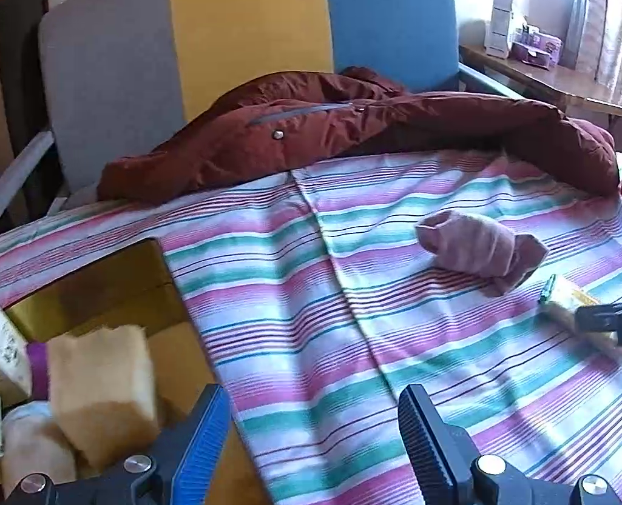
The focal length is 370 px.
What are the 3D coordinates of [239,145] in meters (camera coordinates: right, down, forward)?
(-0.075, -0.114, 0.378)

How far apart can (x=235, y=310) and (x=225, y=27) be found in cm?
77.0

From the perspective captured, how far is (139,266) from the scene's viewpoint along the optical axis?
0.274 meters

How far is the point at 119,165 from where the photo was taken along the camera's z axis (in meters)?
0.376

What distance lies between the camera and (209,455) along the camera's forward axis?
0.089 m

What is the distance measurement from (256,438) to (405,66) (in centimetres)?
95.3

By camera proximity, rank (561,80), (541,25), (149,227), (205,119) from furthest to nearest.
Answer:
(541,25) > (561,80) > (205,119) > (149,227)

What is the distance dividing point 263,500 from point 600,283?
1.188ft

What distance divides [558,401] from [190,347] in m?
0.270

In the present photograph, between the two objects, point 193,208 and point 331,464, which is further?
point 193,208

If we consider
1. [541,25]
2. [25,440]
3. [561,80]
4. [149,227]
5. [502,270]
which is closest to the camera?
[25,440]

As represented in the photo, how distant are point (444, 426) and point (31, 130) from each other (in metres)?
1.162

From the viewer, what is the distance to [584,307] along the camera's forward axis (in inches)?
8.25

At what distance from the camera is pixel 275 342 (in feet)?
0.855

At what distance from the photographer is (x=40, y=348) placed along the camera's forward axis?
8.44 inches

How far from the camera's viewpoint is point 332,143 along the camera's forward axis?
426mm

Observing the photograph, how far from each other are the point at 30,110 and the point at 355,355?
1087 mm

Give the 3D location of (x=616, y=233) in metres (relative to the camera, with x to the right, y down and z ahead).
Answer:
(0.384, -0.036, 0.354)

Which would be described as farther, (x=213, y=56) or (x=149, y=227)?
(x=213, y=56)

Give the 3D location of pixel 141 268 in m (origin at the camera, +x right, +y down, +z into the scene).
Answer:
(-0.135, 0.010, 0.277)

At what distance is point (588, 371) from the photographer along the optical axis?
0.722ft

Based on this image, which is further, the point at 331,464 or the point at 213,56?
the point at 213,56

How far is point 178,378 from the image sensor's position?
237mm
